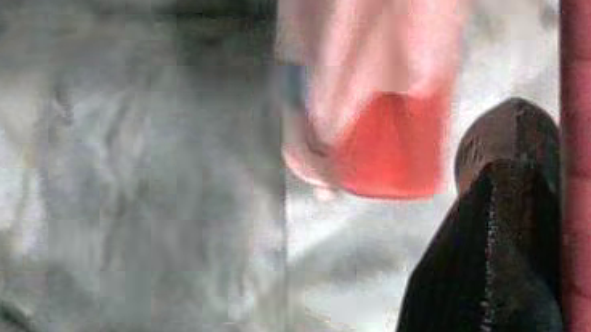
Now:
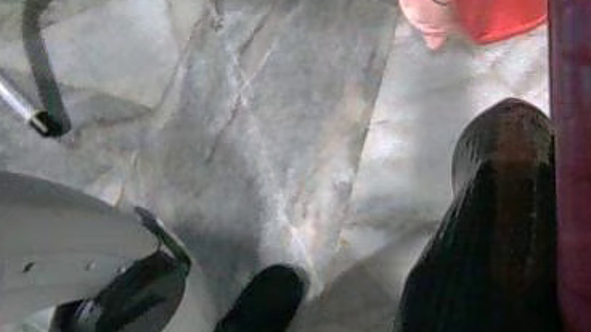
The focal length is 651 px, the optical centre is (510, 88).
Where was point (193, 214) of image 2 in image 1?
[103, 331]
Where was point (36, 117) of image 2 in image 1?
out of view
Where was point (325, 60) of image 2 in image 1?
[213, 127]
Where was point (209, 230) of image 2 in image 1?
out of view
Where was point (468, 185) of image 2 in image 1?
on the gripper
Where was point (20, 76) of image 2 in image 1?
out of view
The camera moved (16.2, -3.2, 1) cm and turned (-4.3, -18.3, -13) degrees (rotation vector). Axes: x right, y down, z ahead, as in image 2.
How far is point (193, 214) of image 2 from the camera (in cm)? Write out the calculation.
In image 1: (103, 331)
Lens distortion: small
Corrected for the turn = (103, 331) rotated by (4.3, 18.3, 13) degrees = (324, 188)
Shift in x = 324 − 193 = 131 px
Pixels from centre = 324 − 510 = -186 px
Depth = (focal length × move right − pixels from centre × move ahead) / shift = (651 × 16.2 − (-186) × 1) / 131 = (10546.2 − (-186)) / 131 = 10732.2 / 131 = 81.9 cm
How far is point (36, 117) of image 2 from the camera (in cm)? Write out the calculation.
In image 1: out of view, so can't triangulate
Estimated depth ≈ 85.8 cm
